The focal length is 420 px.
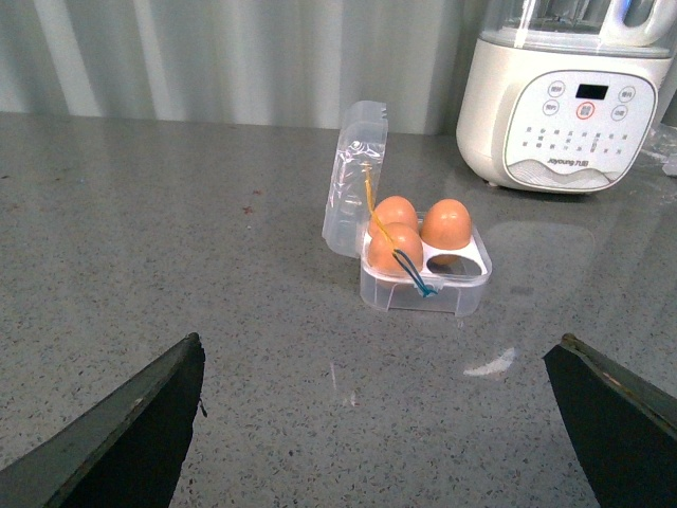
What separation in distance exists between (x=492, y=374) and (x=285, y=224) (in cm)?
25.2

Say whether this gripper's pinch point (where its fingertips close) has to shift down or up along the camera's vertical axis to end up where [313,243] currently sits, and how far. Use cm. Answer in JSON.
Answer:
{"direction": "up", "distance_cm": 3.7}

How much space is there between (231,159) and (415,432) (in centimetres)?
48.1

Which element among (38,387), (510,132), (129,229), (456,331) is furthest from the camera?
(510,132)

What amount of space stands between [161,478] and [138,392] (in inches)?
0.73

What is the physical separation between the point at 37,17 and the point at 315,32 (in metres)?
0.444

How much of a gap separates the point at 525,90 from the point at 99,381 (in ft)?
1.559

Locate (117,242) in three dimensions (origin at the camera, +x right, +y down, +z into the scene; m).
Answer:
(-0.207, -0.017, 0.396)

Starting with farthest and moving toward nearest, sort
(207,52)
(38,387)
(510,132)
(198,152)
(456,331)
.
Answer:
(207,52)
(198,152)
(510,132)
(456,331)
(38,387)

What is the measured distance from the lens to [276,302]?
12.97 inches

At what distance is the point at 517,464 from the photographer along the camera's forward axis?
0.223m

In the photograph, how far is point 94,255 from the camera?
1.230ft

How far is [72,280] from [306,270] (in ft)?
0.629

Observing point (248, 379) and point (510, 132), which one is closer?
point (248, 379)

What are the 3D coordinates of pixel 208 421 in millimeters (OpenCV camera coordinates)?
(-73, 91, 237)

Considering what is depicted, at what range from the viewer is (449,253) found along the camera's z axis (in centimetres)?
34.4

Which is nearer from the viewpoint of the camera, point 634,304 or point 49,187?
point 634,304

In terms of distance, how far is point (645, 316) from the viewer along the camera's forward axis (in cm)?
33.7

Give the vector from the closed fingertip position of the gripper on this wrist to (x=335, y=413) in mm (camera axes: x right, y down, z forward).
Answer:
(-10, 68, 144)

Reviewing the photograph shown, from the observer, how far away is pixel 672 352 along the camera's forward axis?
302mm

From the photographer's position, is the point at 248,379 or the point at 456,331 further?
the point at 456,331

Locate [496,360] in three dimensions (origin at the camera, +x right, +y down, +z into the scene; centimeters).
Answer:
(10.9, 6.8, 28.8)

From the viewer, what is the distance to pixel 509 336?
1.016 feet

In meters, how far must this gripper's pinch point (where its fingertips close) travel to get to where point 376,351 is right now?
0.193

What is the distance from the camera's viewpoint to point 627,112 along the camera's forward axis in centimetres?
45.1

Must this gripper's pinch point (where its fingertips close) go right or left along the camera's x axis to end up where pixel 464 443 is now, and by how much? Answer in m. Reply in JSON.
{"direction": "right", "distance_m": 0.061}

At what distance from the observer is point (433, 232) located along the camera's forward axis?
1.145 ft
